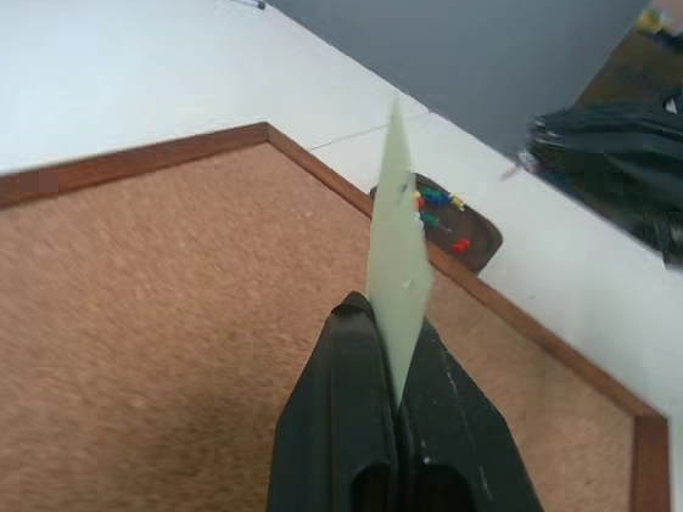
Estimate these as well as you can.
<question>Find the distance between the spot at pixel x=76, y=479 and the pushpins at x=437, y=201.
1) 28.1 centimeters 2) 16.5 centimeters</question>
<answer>1) 28.1 centimeters</answer>
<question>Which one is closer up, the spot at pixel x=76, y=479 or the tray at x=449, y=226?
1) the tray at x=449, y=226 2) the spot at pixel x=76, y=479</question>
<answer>2) the spot at pixel x=76, y=479</answer>
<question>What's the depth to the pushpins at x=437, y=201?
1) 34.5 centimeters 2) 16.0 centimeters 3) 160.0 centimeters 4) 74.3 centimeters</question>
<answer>1) 34.5 centimeters</answer>
